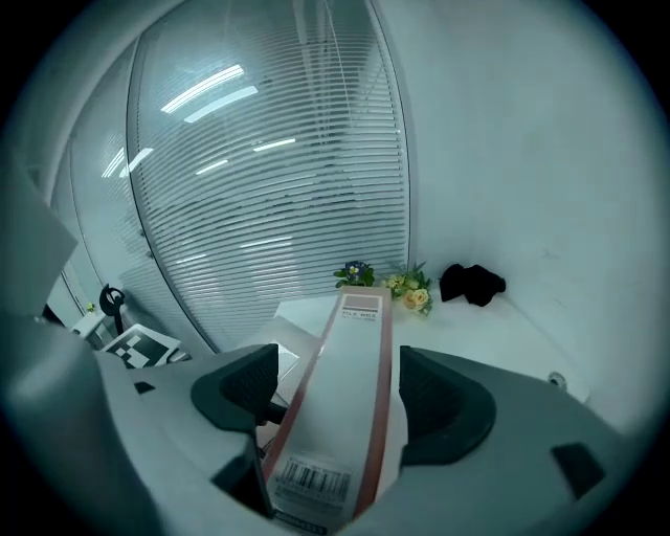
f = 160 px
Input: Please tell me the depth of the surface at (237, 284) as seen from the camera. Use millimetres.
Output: 582
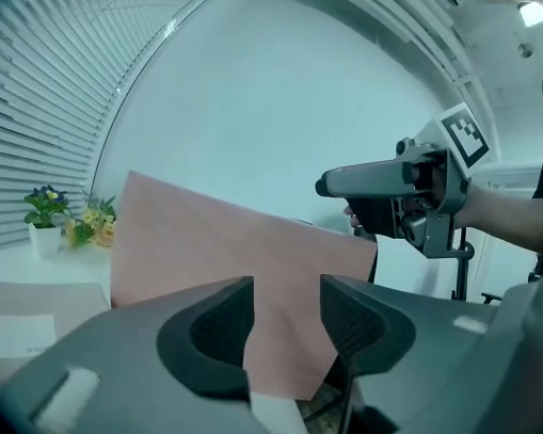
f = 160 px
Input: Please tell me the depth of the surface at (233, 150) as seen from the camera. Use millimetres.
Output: 718
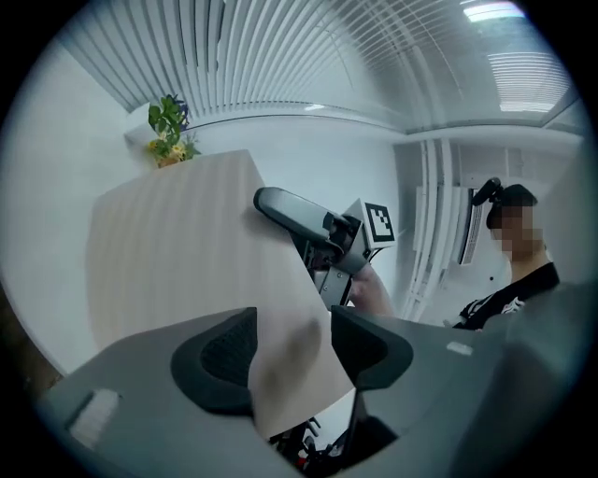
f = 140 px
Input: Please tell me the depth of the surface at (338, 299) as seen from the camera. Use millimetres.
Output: 149
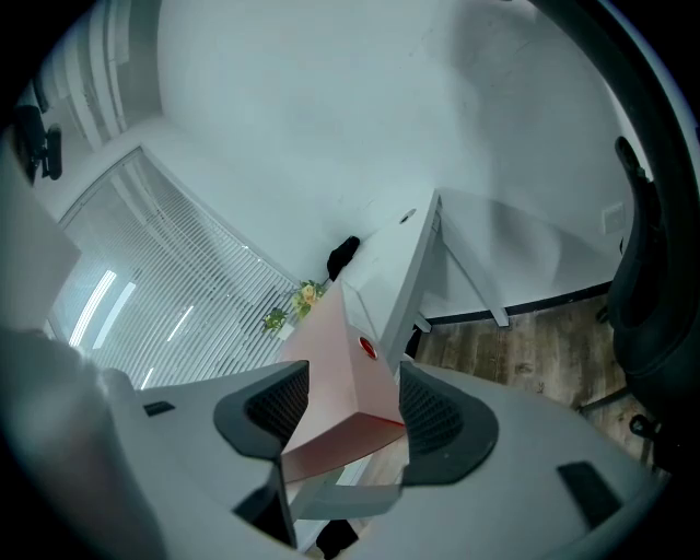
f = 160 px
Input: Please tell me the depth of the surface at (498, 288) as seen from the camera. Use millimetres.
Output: 575
